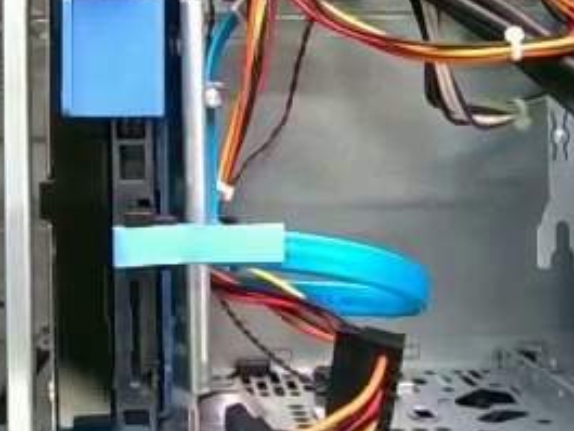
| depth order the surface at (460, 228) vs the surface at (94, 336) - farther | surface at (460, 228) |
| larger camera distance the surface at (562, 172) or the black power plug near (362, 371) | surface at (562, 172) |
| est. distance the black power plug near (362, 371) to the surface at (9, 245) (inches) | 3.2 |
